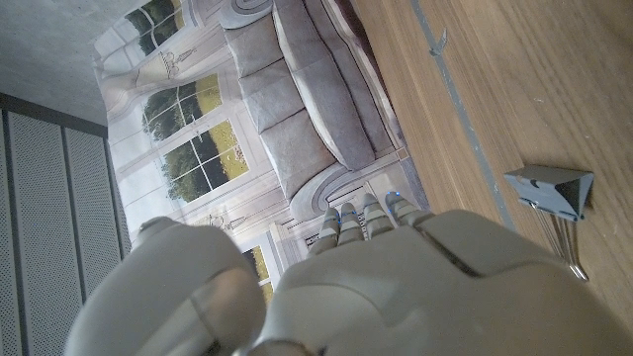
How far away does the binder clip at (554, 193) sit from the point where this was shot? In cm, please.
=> 16.9 centimetres
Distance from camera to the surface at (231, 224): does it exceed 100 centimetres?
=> no
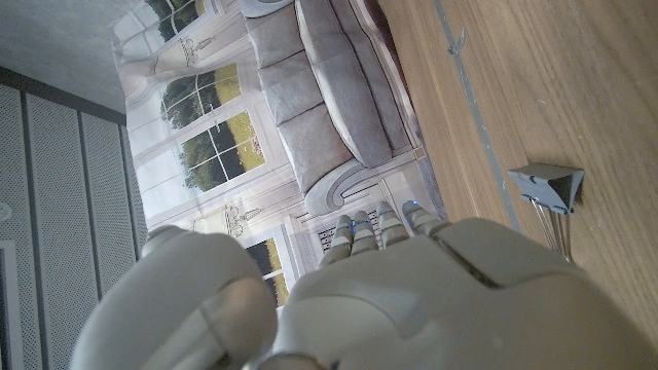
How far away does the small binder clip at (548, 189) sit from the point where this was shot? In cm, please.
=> 19.3 centimetres
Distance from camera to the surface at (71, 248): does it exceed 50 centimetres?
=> yes
